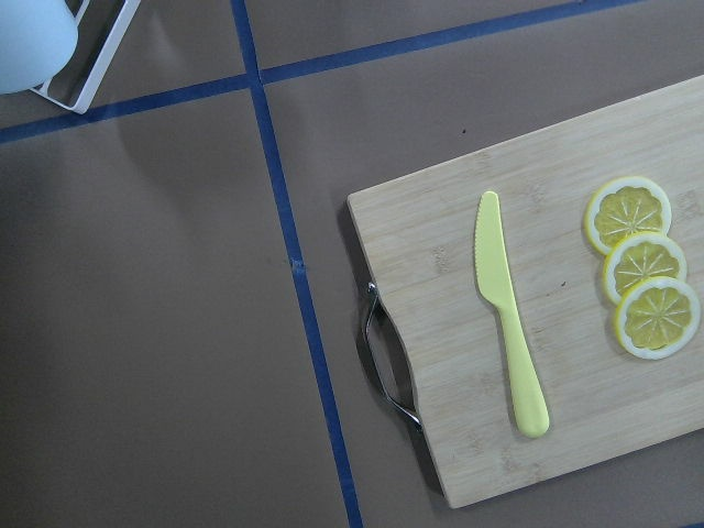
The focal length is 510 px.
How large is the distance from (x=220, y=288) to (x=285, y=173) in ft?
0.314

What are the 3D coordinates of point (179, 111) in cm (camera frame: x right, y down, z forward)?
(-12.2, -11.0, 36.3)

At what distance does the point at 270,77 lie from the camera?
1.190 ft

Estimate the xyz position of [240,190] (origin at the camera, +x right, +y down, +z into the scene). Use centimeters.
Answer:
(-8.0, -5.5, 36.7)

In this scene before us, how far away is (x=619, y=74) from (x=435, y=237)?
17.7 centimetres

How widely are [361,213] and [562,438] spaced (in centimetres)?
21.9

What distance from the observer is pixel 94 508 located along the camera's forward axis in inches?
14.87

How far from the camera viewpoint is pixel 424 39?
0.362 metres

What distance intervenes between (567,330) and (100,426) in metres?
0.345

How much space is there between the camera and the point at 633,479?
382 millimetres

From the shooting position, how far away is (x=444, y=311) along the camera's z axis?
0.364m

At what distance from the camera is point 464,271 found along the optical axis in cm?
36.1

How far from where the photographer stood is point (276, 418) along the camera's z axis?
37.7cm

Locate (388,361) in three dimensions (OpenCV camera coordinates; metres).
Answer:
(0.027, 0.069, 0.375)

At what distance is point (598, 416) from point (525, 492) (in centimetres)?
7.9

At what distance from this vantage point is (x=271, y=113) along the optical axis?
0.364m

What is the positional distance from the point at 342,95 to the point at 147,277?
0.191m

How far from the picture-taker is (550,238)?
36.0cm
